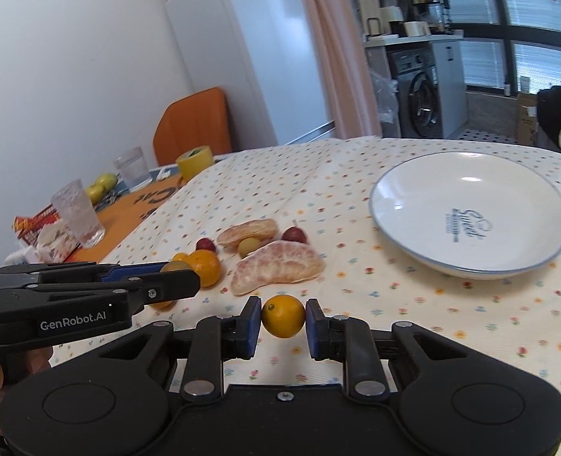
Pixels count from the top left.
Ranking the surface at x=243, y=225 and the surface at x=362, y=173 by distance from the camera, which comes out farther? Tell me briefly.
The surface at x=362, y=173 is the farther one.
So how far away from us is the surface at x=469, y=138 in this picture? No need to be exact. Tell me briefly.
Maybe 199 cm.
what is distance of the surface at x=128, y=35 to the camera
No need to be exact. Tell me briefly.
I'd estimate 102 cm.
dist the surface at x=362, y=173 to the surface at x=128, y=35? No need to be exact. Tell me briefly.
Around 134 cm, point to point.
What depth would a depth sensor at the camera report for the surface at x=377, y=28? No need to be exact. Tell me briefly.
The depth is 134 cm.
Where along the depth axis is the surface at x=390, y=287, counting from the camera? No need to be exact. Tell me briefly.
About 22 cm from the camera.
What's the distance from my viewpoint to the surface at x=393, y=253? No need to be exact. Tell me briefly.
About 26 cm.
